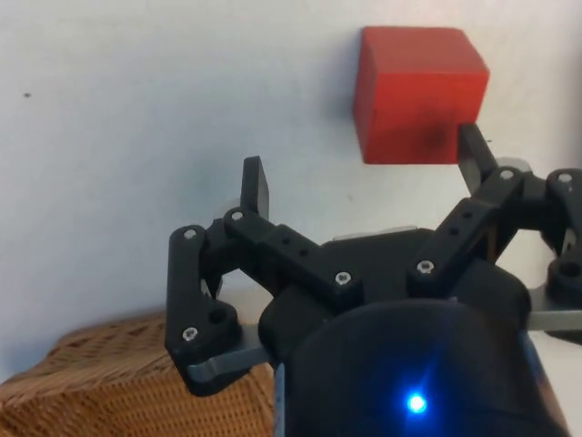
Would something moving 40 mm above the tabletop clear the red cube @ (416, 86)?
No.
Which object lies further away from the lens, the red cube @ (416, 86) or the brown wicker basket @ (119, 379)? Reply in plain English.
the brown wicker basket
